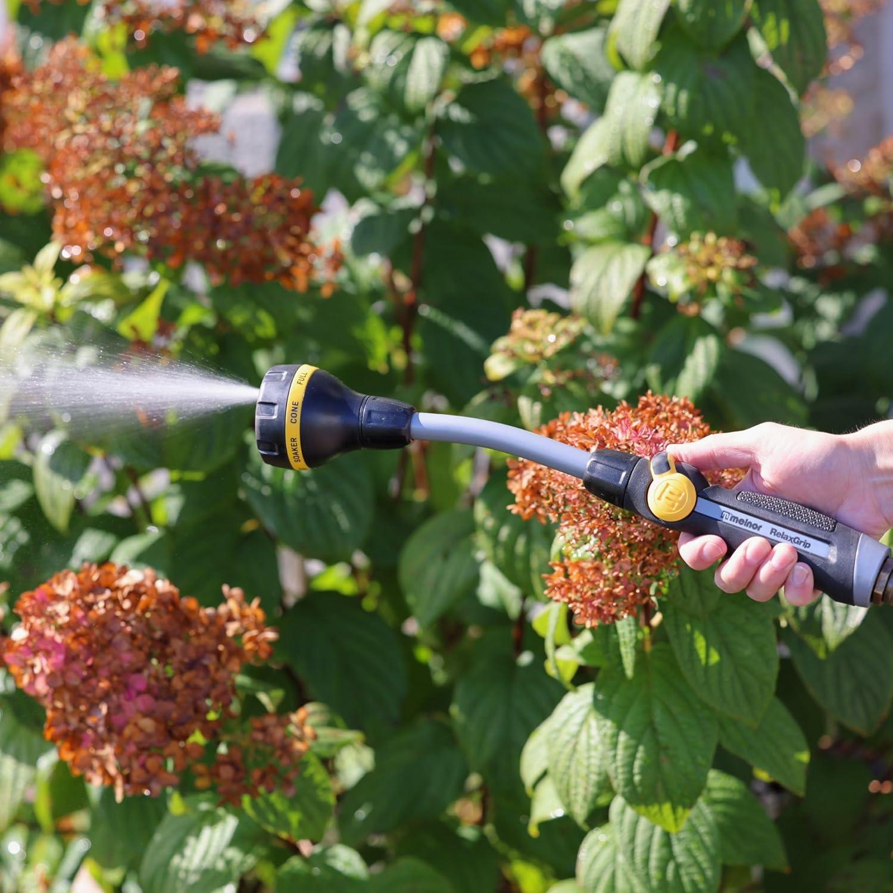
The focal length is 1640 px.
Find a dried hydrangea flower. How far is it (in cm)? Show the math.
Location: (598, 526)
Edges: (583, 624), (628, 405)
Apparent size = sqrt((628 - 583)^2 + (624 - 405)^2) = 224 px
Real size ≈ 13.0 cm
Depth = focal length * real size / apparent size = 1640 * 13.0 / 224 = 95.2 cm
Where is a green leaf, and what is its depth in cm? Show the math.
Location: (655, 737)
Edges: (639, 656), (675, 830)
Apparent size = sqrt((675 - 639)^2 + (830 - 656)^2) = 178 px
Real size ≈ 11.0 cm
Depth = focal length * real size / apparent size = 1640 * 11.0 / 178 = 101.3 cm
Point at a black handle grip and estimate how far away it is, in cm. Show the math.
Location: (776, 523)
Edges: (594, 464), (878, 571)
Apparent size = sqrt((878 - 594)^2 + (571 - 464)^2) = 303 px
Real size ≈ 16.7 cm
Depth = focal length * real size / apparent size = 1640 * 16.7 / 303 = 90.4 cm
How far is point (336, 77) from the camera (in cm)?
144.3
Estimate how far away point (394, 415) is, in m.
0.932
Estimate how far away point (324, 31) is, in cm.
144.4
